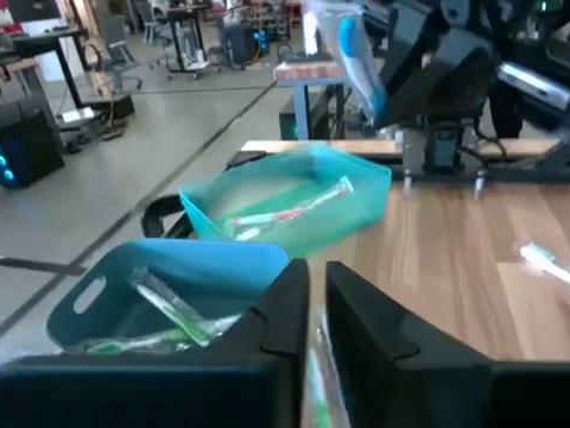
[request] Tell me whether the pale toothbrush located at (538, 257) is left or right of the end effector. Reply in plain English.
[reply] From the hand's current position, the pale toothbrush located at (538, 257) is to the right.
[request] How far is the pale toothbrush located at (538, 257) beyond where the jaws currently end, along the gripper axis? [inches] Reply in plain English.
[reply] Along the gripper's pointing direction, the pale toothbrush located at (538, 257) lies ahead of the fingertips by 12.0 inches.
